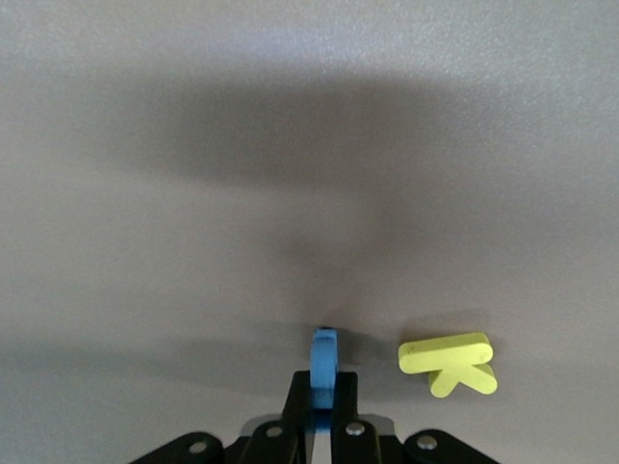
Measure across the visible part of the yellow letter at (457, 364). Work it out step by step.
Real span ≈ 3.1 cm
Edge pixels: (401, 369), (489, 362)
Span in pixels = √((489 − 401)² + (369 − 362)²) = 88 px
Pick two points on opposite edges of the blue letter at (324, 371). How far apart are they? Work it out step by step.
Real span ≈ 2.8 cm
Edge pixels: (324, 328), (324, 409)
Span in pixels = 409 − 328 = 81 px
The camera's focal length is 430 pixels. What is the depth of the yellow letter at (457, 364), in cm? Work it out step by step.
Depth = focal length × real span / span in pixels = 430 × 3.1 / 88 = 15.1 cm
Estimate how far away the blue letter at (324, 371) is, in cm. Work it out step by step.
Depth = focal length × real span / span in pixels = 430 × 2.8 / 81 = 14.9 cm
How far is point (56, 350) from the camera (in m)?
0.168
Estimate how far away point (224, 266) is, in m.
0.153
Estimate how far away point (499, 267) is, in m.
0.148
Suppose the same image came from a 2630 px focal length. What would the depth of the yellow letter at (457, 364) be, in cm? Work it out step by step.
Depth = focal length × real span / span in pixels = 2630 × 3.1 / 88 = 92.6 cm
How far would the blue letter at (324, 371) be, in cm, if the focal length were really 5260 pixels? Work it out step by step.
Depth = focal length × real span / span in pixels = 5260 × 2.8 / 81 = 181.8 cm
